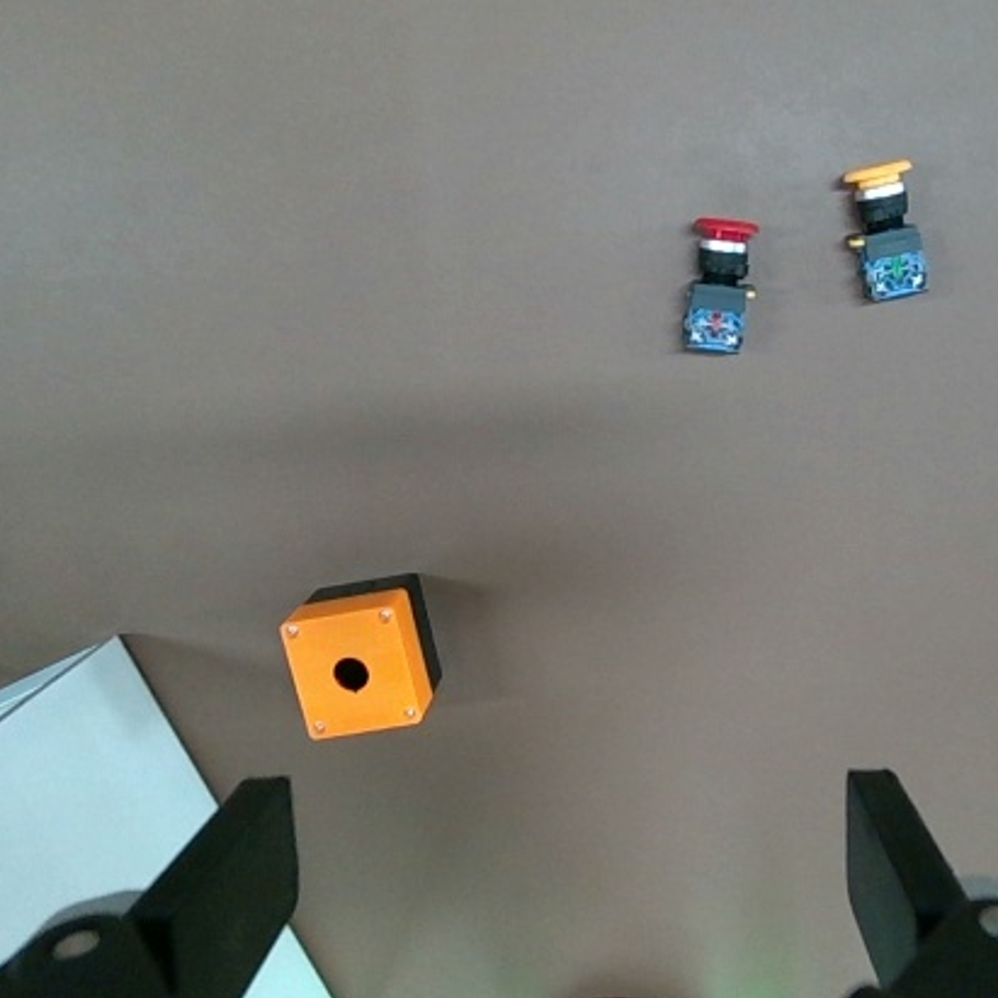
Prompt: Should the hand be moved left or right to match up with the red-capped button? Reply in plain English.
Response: Looks like right.

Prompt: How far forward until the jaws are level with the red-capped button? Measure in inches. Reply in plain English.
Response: About 16 inches.

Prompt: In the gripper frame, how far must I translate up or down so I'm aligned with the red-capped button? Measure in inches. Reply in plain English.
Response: Go 6 inches up.

